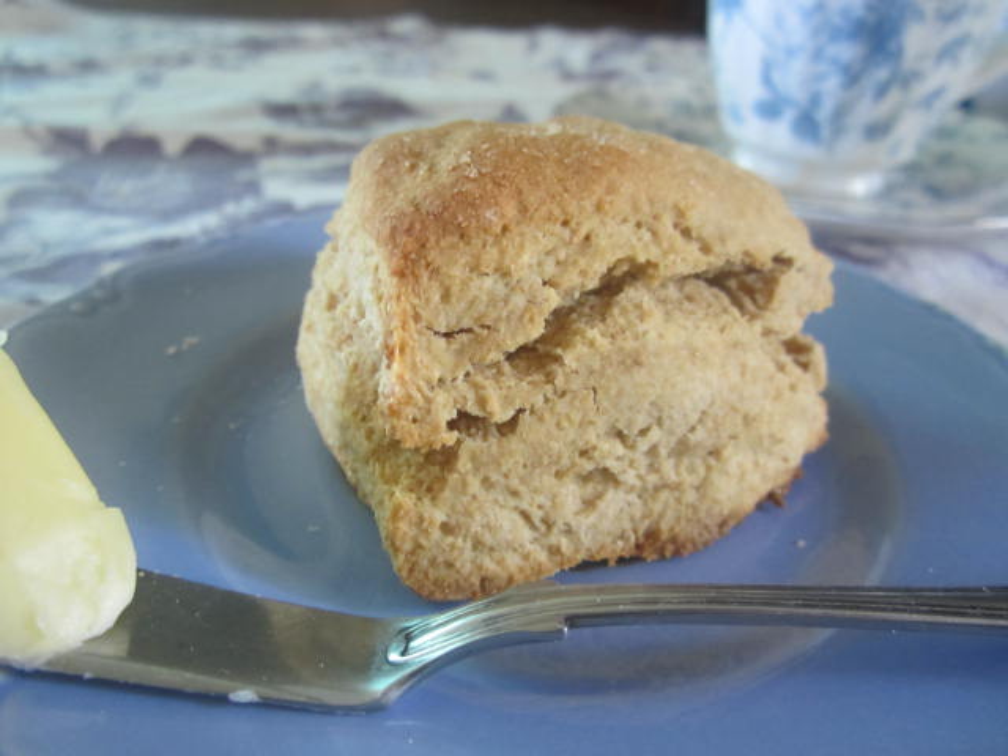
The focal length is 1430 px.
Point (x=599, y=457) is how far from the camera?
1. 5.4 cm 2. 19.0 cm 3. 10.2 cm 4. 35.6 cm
2.
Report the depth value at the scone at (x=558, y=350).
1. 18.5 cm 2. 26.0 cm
1.
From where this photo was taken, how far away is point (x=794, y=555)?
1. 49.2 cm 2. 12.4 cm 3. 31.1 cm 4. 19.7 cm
4.
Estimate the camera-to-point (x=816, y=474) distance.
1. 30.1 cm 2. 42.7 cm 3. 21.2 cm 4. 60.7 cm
3.
